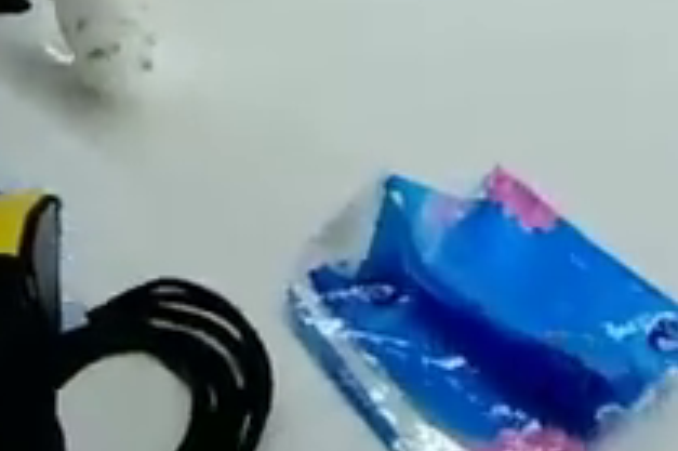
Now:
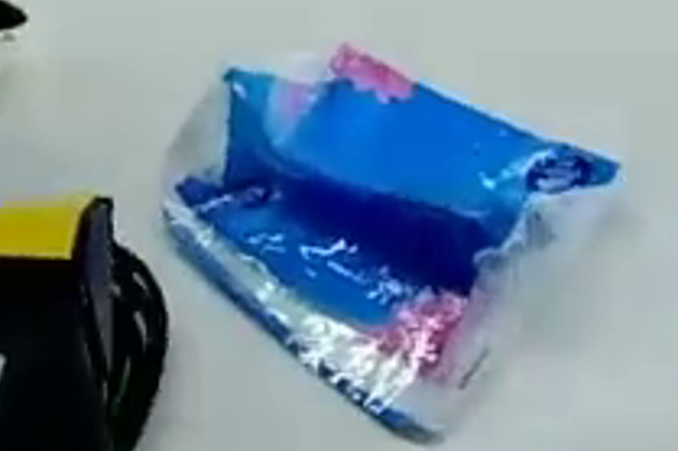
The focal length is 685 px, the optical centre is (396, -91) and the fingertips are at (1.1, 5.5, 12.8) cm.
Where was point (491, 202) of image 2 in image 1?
[618, 357]
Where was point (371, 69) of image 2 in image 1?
[520, 196]
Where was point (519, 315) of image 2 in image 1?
out of view
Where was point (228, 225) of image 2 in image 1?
[355, 320]
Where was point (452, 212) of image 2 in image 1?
[582, 363]
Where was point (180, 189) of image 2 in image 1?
[312, 275]
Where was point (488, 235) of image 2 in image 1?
[614, 392]
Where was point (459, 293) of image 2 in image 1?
[571, 434]
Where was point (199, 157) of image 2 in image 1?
[340, 249]
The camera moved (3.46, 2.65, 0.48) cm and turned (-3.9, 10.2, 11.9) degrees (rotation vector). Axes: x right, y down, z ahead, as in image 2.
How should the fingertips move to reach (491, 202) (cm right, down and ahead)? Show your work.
Match in image 1: (618, 357)
Lens distortion: too large to triangulate
Depth by eye ≈ 16.4 cm
Right of the camera ≈ 2.4 cm
Down from the camera ≈ 7.6 cm
From the fingertips = (right, down, depth) − fingertips = (2.4, 7.6, 16.4) − (1.1, 5.5, 12.8) = (1.3, 2.1, 3.6) cm
Would the fingertips close on that exact spot? no
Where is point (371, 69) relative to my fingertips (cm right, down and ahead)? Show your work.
Match in image 1: (520, 196)
Lens distortion: too large to triangulate
Depth by eye ≈ 26.6 cm
Right of the camera ≈ -1.0 cm
Down from the camera ≈ 6.4 cm
From the fingertips = (right, down, depth) − fingertips = (-1.0, 6.4, 26.6) − (1.1, 5.5, 12.8) = (-2.1, 0.9, 13.8) cm
Would the fingertips close on that exact spot? no
